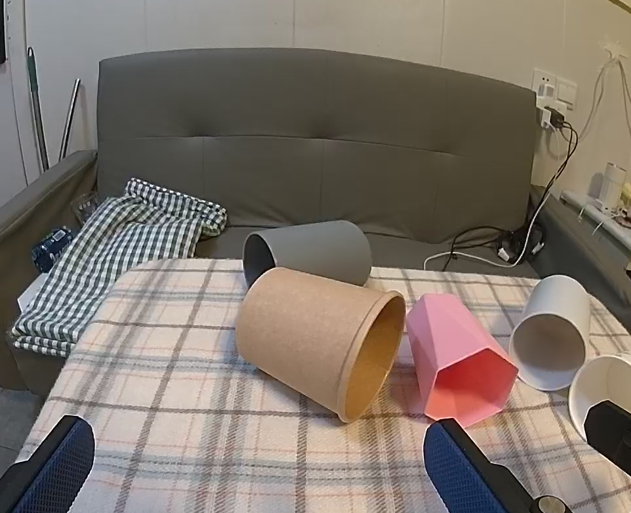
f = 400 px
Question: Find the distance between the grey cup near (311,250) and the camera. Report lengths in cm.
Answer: 33.4 cm

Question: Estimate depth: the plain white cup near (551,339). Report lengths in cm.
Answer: 31.4 cm

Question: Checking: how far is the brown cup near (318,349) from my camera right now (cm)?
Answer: 22.2 cm

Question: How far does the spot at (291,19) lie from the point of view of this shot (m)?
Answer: 0.911 m

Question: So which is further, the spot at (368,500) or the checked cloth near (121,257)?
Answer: The checked cloth near (121,257)

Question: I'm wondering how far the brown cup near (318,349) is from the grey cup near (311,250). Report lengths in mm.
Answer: 125 mm

